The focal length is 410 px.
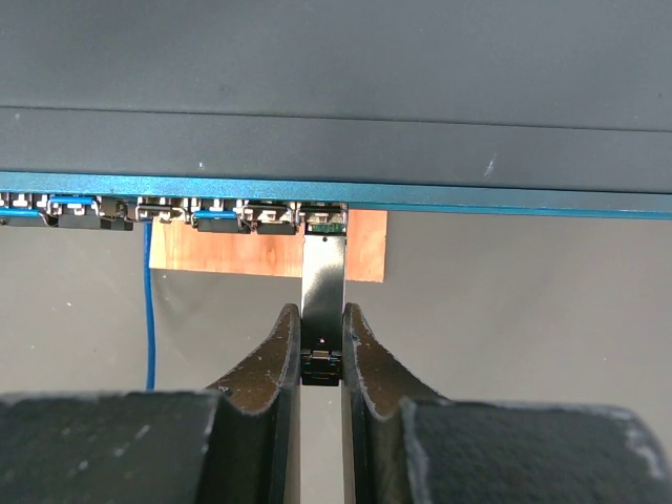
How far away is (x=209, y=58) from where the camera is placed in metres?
0.10

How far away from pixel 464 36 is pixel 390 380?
0.09 metres

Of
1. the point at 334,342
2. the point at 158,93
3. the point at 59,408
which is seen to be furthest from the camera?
the point at 334,342

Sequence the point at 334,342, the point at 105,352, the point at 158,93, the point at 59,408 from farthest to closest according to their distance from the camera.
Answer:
the point at 105,352 > the point at 334,342 > the point at 158,93 > the point at 59,408

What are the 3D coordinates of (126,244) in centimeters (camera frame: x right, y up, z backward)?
(-20.2, 1.1, -39.4)

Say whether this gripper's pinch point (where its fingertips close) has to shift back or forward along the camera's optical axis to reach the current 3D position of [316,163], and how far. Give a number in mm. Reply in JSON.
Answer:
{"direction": "back", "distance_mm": 47}

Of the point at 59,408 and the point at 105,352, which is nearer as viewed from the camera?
the point at 59,408

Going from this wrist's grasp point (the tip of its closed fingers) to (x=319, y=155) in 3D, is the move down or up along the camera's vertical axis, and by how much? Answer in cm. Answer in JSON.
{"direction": "up", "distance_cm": 4.5}

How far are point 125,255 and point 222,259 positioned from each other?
9.5 cm

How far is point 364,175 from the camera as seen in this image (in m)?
0.10

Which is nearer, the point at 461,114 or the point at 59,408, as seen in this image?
the point at 59,408

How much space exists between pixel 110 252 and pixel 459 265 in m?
0.34

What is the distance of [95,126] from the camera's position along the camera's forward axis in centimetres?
10.1

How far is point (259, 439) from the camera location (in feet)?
0.15

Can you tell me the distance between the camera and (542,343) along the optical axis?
1.357ft

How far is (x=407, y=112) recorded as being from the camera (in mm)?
103

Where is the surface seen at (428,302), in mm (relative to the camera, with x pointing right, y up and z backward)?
(92, -47, -409)

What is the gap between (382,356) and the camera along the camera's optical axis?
98mm

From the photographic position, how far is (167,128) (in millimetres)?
102

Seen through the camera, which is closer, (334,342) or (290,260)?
(334,342)

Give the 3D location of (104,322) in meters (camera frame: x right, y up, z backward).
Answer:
(-0.222, -0.064, -0.390)

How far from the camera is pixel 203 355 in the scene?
39.4 centimetres

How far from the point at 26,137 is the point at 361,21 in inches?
3.48

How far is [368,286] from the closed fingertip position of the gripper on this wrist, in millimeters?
259

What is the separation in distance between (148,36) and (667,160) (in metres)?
0.14

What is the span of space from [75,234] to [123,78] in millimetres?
353

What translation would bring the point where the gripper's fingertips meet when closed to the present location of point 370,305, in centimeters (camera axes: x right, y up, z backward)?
(3.7, -2.8, -25.6)
